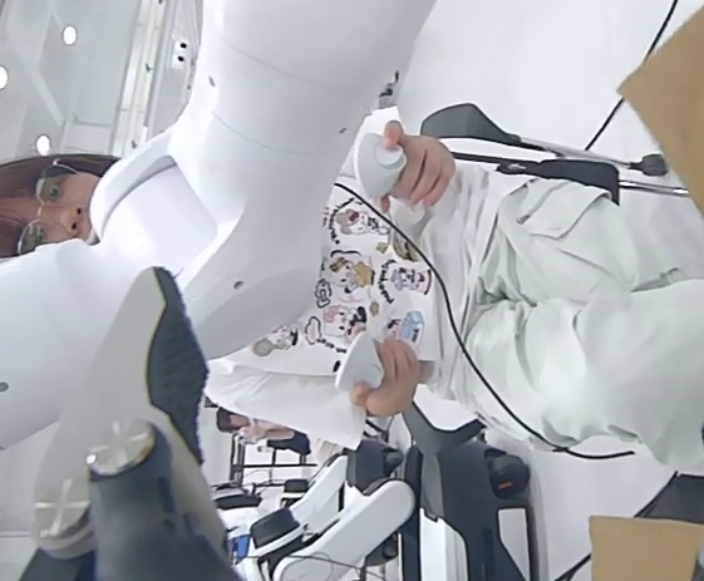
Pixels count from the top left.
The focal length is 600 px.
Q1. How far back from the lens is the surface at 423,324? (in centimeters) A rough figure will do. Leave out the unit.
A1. 87

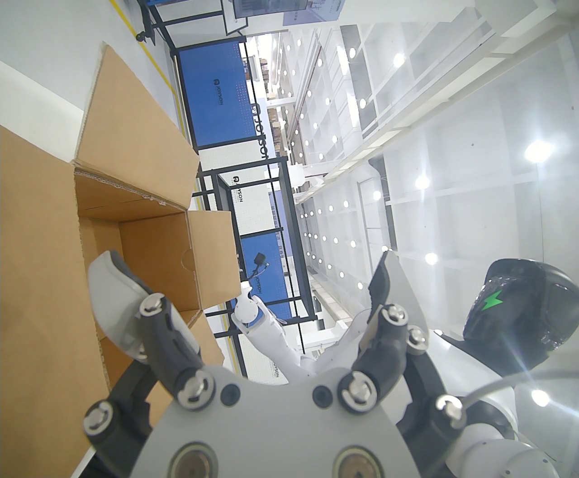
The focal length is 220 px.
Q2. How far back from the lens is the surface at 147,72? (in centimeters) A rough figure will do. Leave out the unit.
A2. 215

